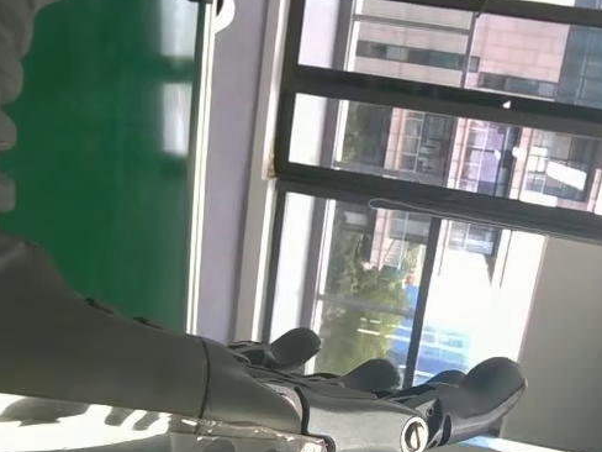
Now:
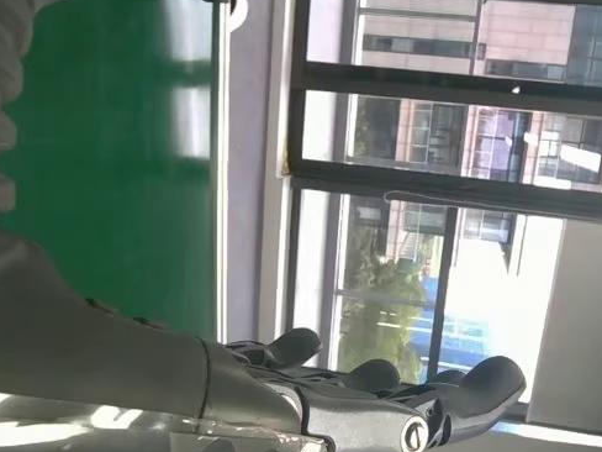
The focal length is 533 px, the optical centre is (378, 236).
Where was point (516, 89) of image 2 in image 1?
[506, 104]
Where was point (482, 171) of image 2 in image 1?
[470, 182]
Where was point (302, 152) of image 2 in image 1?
[289, 155]
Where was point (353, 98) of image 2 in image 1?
[344, 103]
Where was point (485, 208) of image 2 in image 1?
[470, 220]
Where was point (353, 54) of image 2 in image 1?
[346, 60]
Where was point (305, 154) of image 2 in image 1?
[292, 157]
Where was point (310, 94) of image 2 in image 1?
[300, 97]
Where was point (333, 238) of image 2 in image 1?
[317, 243]
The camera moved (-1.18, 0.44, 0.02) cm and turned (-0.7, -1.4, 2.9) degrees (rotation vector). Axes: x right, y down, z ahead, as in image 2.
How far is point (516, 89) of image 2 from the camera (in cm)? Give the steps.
Same point in image 1: (506, 104)
Lens distortion: small
With the camera's turn undone = (506, 104) rotated by (0.7, 1.4, -2.9) degrees = (513, 90)
Parallax in x = 513 - 516 = -3 px, too small to triangulate
Depth by eye: about 224.1 cm
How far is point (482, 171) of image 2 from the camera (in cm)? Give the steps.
Same point in image 1: (470, 182)
Lens distortion: small
With the camera's turn undone = (470, 182) rotated by (0.7, 1.4, -2.9) degrees = (481, 170)
Parallax in x = 481 - 482 = -1 px, too small to triangulate
Depth by eye: about 232.4 cm
